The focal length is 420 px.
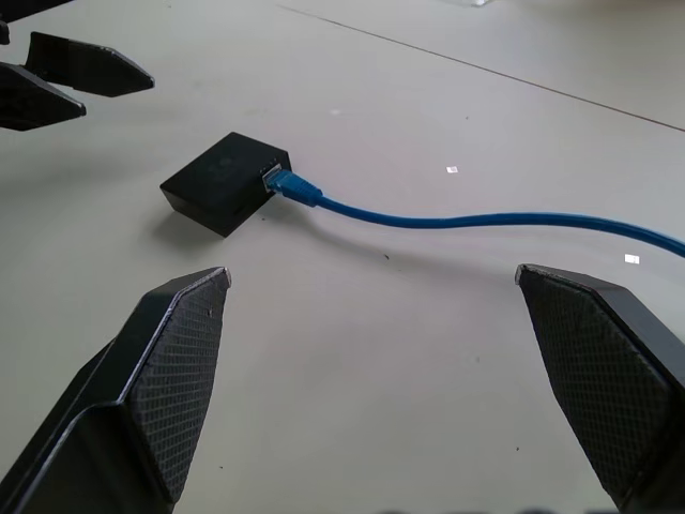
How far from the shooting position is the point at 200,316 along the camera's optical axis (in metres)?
0.083

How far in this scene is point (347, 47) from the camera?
34.4cm

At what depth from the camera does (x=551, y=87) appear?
0.268 metres

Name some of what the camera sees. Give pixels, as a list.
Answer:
- cable [460, 224]

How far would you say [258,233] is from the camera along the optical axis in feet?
0.705

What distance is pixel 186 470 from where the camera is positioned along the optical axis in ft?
0.235

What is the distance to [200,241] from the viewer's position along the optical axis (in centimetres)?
21.8

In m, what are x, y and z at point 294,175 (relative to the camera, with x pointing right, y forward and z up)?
(-0.022, 0.221, 0.043)

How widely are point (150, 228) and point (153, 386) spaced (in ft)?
0.606

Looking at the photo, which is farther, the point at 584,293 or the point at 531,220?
the point at 531,220

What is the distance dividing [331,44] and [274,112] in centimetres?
11.0

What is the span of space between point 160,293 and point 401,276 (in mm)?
118

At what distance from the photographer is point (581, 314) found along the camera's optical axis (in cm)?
7.7

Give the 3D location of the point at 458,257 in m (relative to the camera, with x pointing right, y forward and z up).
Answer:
(0.052, 0.179, 0.000)

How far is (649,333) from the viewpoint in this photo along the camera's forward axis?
2.56 inches

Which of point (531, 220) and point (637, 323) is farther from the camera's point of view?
point (531, 220)

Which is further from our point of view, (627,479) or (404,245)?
(404,245)

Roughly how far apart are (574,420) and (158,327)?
2.97 inches
